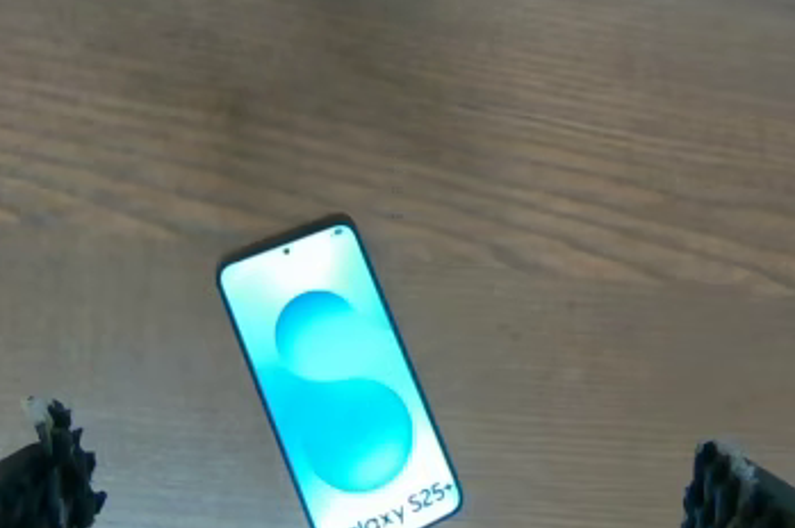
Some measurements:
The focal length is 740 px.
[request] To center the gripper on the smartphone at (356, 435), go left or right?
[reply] That's left.
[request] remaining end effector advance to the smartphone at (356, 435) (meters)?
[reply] The smartphone at (356, 435): 0.21 m.
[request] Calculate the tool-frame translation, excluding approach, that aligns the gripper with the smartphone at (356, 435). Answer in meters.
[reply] It's 0.02 m left and 0.18 m down.
